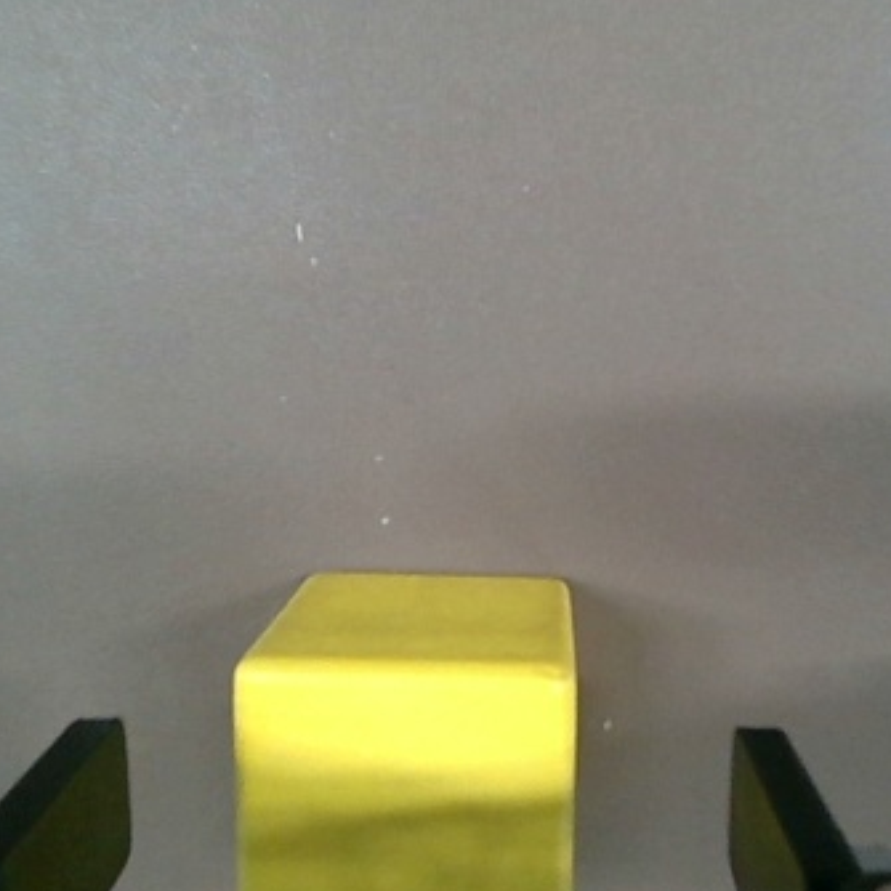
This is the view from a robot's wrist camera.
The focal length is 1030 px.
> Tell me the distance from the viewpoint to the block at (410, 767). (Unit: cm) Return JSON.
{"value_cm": 14.7}
